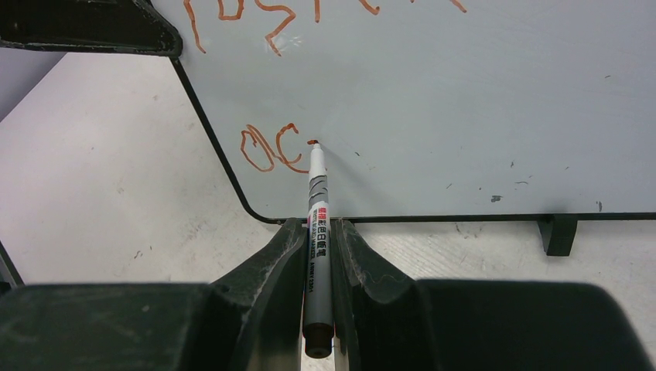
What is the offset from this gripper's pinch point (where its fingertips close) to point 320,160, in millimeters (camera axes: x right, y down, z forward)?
(0, -32, 43)

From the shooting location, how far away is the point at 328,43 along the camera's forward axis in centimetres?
17.3

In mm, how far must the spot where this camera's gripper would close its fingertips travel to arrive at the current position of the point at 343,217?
105

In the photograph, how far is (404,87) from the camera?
0.587ft

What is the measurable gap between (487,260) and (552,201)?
0.060 meters

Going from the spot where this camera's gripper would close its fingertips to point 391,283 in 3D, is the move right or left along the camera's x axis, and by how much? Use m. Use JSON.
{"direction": "right", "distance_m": 0.018}

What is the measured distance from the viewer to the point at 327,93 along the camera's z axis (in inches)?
7.54

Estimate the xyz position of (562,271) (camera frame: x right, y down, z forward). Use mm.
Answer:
(158, 58, 221)

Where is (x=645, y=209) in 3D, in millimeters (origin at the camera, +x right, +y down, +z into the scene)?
(189, 14, 196)

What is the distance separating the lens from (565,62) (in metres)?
0.153

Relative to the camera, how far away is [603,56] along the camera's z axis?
0.148 metres

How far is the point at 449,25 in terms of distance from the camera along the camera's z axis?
0.154 metres

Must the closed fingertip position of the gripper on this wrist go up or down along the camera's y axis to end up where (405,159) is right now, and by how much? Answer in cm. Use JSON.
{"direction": "up", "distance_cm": 3.4}

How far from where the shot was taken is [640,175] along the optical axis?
0.599ft

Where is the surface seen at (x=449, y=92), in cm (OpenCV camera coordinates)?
(6.5, -4.8, 17.5)

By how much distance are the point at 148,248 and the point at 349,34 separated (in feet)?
0.915

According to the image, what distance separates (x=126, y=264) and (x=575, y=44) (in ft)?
1.250

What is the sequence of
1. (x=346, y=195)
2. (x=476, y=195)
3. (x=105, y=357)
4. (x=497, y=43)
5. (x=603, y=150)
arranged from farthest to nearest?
(x=346, y=195)
(x=476, y=195)
(x=603, y=150)
(x=497, y=43)
(x=105, y=357)

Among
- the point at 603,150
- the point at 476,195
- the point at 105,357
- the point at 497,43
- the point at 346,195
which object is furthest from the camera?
the point at 346,195

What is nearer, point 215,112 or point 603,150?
point 603,150

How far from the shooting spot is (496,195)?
210 mm

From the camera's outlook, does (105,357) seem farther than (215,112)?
No

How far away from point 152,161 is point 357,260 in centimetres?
34.4

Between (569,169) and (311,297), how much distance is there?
17.1 centimetres

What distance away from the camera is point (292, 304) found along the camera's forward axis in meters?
0.078

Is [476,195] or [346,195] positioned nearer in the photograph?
[476,195]

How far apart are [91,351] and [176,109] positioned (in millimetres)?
405
